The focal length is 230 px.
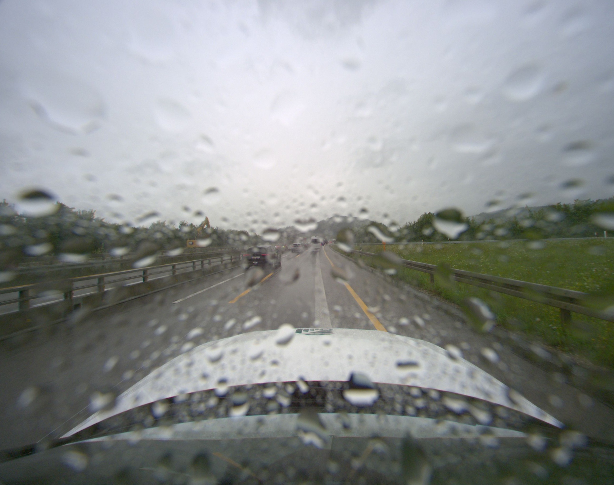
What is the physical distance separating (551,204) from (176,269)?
47791mm

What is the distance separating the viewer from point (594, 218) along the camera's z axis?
29517 mm

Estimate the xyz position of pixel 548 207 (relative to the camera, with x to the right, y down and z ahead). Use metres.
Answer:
(34.83, -4.84, 33.72)

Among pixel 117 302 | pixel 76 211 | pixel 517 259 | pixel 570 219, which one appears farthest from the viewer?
pixel 76 211

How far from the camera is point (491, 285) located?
4858mm

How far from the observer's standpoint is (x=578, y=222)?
29998mm

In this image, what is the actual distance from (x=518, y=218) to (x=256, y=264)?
4294 cm

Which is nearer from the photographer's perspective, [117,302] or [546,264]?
[117,302]

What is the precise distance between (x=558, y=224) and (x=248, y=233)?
42.2 m

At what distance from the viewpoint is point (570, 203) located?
32302mm

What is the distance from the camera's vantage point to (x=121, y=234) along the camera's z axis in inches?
1737

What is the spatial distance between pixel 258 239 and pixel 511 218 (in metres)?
41.1

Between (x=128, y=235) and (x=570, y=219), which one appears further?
(x=128, y=235)

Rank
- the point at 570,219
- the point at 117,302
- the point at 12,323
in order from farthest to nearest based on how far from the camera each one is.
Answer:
the point at 570,219 > the point at 117,302 > the point at 12,323

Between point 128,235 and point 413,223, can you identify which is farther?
point 413,223

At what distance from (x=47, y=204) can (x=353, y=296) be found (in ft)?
162

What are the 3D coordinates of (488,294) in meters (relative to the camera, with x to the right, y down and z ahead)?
(4.44, 1.33, 5.77)

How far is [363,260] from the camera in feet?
55.3

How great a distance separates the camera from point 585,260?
10.2 metres

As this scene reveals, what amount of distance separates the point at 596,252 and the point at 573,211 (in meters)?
28.1

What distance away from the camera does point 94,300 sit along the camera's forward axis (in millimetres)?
5550

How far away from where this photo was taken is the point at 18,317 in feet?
13.6

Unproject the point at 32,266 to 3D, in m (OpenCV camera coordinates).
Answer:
(-12.82, 1.15, 10.57)
